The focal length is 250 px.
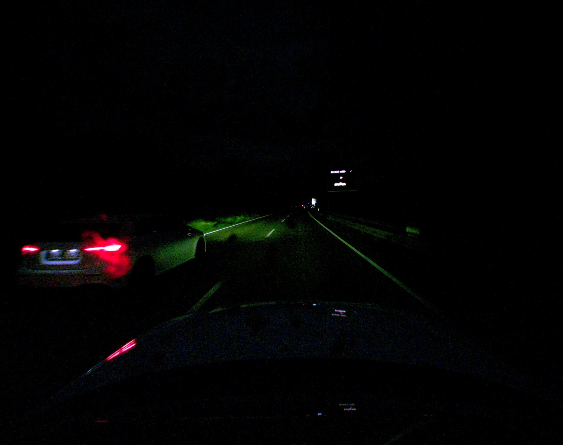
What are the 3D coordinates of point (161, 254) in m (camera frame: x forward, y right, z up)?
(5.31, -2.42, -0.63)

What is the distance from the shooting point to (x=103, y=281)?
3.72 metres

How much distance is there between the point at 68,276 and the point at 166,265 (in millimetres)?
2349

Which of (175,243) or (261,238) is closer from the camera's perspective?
(175,243)

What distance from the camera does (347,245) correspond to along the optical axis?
964cm

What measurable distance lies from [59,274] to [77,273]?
0.18 meters

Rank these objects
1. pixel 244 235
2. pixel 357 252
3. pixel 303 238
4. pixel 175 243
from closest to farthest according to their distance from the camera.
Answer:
1. pixel 175 243
2. pixel 357 252
3. pixel 303 238
4. pixel 244 235

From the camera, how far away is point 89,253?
3635 millimetres

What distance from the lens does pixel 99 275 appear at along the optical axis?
3666mm

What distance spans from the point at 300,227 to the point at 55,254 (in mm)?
15126

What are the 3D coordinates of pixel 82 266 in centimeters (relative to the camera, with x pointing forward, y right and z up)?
(346, -258, -56)

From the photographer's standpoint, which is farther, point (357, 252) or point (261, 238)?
point (261, 238)

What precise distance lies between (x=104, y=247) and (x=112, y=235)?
0.61 ft

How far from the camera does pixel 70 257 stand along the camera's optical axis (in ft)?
11.0

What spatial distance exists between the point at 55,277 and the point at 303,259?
206 inches

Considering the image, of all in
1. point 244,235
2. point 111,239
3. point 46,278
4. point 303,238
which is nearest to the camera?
point 46,278

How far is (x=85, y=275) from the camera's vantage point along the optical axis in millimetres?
3476

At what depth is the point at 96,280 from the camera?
369cm

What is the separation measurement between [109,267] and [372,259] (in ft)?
19.9

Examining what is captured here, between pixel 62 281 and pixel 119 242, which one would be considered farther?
pixel 119 242

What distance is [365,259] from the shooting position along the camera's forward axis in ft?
22.9

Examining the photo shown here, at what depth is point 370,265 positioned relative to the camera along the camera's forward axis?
6.34m

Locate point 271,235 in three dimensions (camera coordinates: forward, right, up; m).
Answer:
(13.23, -0.50, -0.65)
